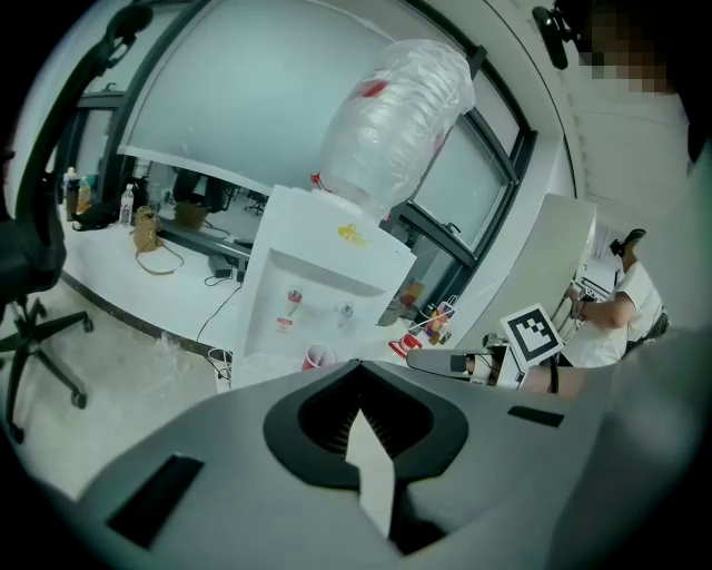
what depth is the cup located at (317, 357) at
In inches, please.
The cup located at (317, 357) sits about 15.9 in away.

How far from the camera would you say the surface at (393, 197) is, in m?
0.310 m.

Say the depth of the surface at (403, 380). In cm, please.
It's about 7.6 cm away.

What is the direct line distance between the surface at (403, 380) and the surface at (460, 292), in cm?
150.9 cm or so.

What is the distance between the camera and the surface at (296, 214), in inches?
The depth is 9.6 in.

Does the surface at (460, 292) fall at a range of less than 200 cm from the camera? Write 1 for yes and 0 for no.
1

